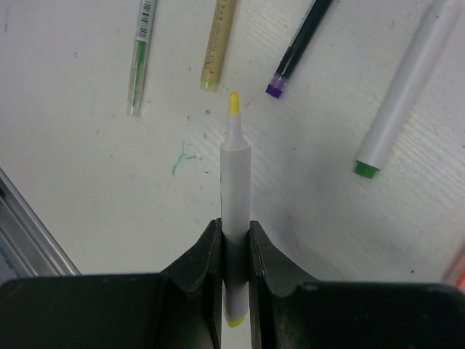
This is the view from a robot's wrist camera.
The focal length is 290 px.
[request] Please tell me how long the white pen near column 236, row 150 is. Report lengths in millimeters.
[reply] 107
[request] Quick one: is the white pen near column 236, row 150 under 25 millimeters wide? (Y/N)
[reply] Y.
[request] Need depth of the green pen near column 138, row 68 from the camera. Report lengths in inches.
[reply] 8.2
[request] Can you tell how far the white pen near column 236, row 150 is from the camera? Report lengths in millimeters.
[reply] 122
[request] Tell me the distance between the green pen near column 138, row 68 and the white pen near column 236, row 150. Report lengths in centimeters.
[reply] 13.1
